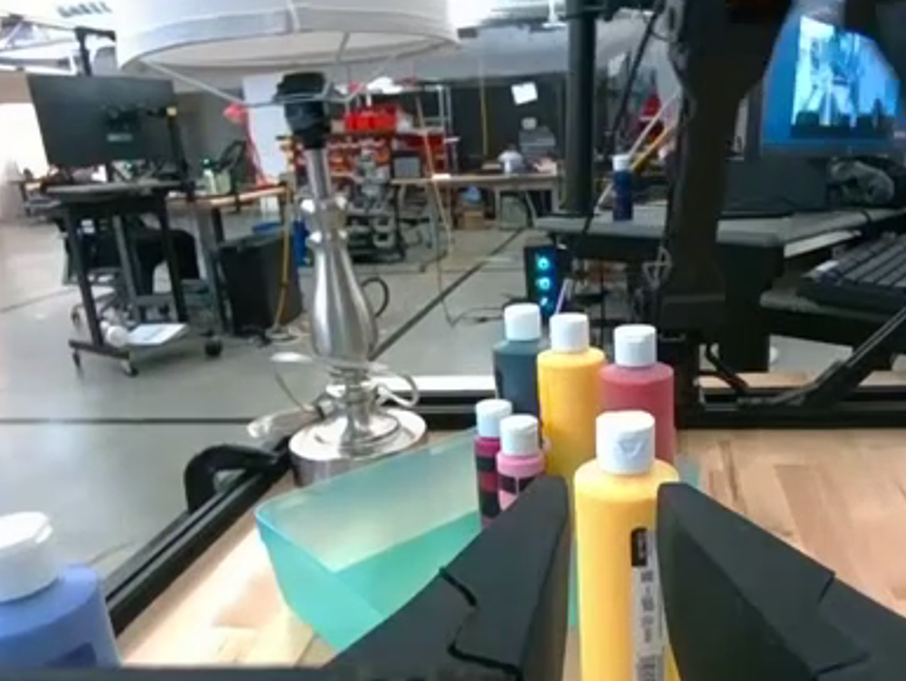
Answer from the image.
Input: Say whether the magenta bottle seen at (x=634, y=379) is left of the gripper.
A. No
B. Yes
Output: A.
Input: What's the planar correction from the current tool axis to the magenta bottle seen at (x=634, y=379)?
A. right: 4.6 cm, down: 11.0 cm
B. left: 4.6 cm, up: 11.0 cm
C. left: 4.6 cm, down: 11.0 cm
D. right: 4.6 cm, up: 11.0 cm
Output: A.
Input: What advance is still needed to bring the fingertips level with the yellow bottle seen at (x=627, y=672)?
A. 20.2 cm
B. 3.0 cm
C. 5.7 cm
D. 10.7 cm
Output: A.
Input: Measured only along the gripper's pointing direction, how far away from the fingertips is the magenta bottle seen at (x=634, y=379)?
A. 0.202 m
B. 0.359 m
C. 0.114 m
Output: B.
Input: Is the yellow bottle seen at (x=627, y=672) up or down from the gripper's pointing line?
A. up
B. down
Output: B.
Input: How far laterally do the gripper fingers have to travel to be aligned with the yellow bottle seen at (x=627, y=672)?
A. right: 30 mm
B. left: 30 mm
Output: A.
